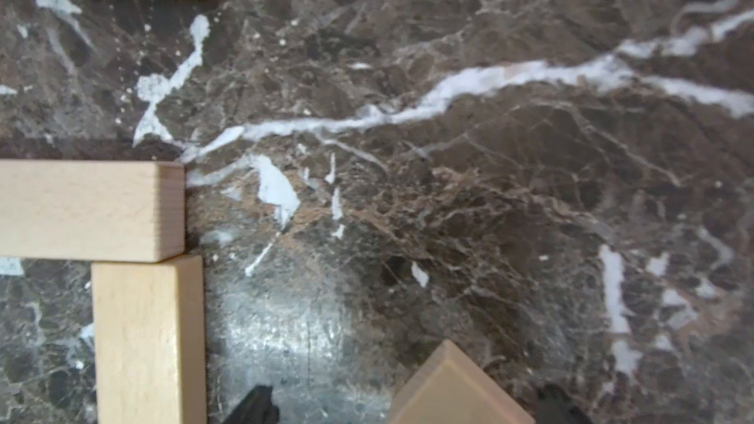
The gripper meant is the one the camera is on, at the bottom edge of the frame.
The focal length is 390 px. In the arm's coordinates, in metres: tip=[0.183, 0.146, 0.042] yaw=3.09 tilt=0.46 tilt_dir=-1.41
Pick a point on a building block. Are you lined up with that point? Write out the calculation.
Building block: at (149, 307)
Where the gripper would land: (415, 348)
Gap right in the image ≈ -0.083 m
Gap up in the image ≈ 0.014 m
Image right, in the arm's axes = (cos(yaw), sin(yaw)) = (cos(3.09), sin(3.09)) = (-0.999, 0.052)
Image up, in the arm's axes = (-sin(yaw), cos(yaw)) = (-0.052, -0.999)
Move = gap right · image right + gap up · image up = -0.083 · (-0.999, 0.052) + 0.014 · (-0.052, -0.999) = (0.082, -0.018) m
New position = tip + move = (0.183, 0.146) + (0.082, -0.018) = (0.265, 0.128) m
Distance to move = √(0.082² + (-0.018)²) = 0.084 m
Lined up (within 0.02 m)? 0.084 ≥ 0.02, so no
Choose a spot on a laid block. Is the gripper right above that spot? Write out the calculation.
Laid block: at (87, 210)
Where the gripper would land: (415, 348)
Gap right in the image ≈ -0.102 m
Gap up in the image ≈ 0.042 m
Image right, in the arm's axes = (cos(yaw), sin(yaw)) = (cos(3.09), sin(3.09)) = (-0.999, 0.052)
Image up, in the arm's axes = (-sin(yaw), cos(yaw)) = (-0.052, -0.999)
Move = gap right · image right + gap up · image up = -0.102 · (-0.999, 0.052) + 0.042 · (-0.052, -0.999) = (0.100, -0.047) m
New position = tip + move = (0.183, 0.146) + (0.100, -0.047) = (0.283, 0.099) m
Distance to move = √(0.100² + (-0.047)²) = 0.110 m
Lined up (within 0.02 m)? 0.110 ≥ 0.02, so no
